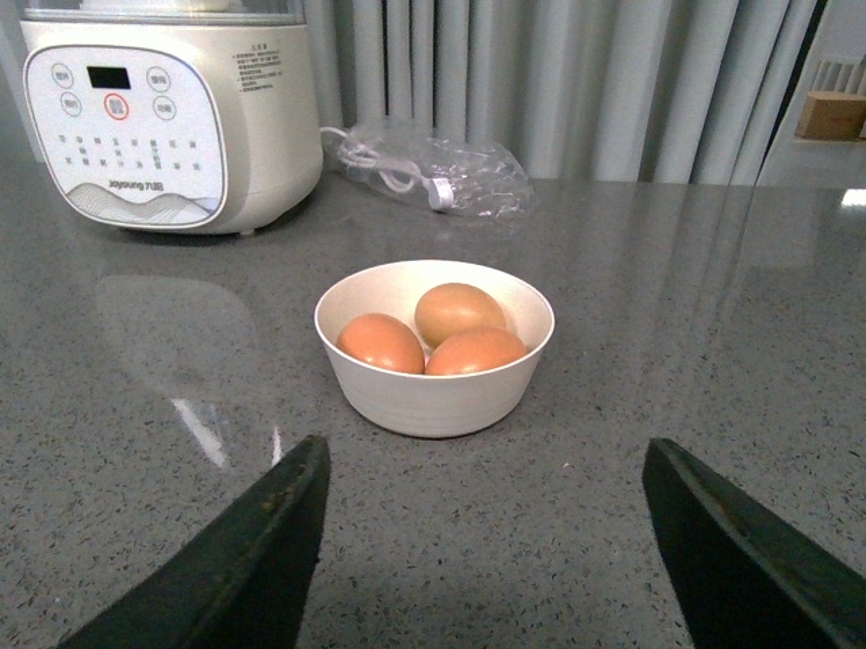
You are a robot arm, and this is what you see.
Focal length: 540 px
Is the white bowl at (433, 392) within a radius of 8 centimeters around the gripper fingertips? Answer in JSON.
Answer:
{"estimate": false}
